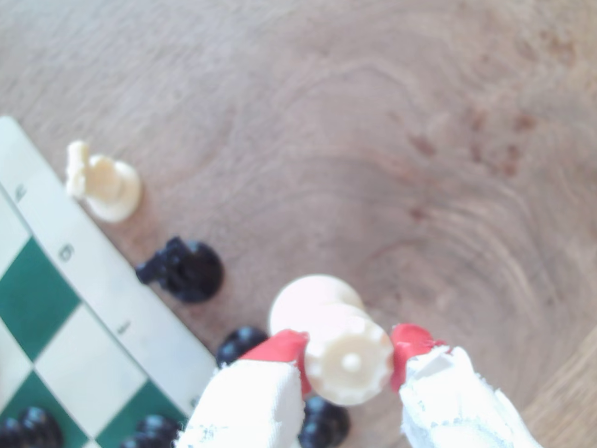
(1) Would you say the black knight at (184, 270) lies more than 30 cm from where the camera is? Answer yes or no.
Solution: No
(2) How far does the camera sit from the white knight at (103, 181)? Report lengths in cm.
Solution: Close to 18.2 cm.
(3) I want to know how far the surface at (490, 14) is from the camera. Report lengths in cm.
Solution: 20.5 cm, roughly.
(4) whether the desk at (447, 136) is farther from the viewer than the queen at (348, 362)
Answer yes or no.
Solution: Yes
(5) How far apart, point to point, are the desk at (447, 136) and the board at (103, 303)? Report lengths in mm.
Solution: 139 mm or so.
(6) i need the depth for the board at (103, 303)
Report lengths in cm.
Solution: 19.6 cm from the camera.
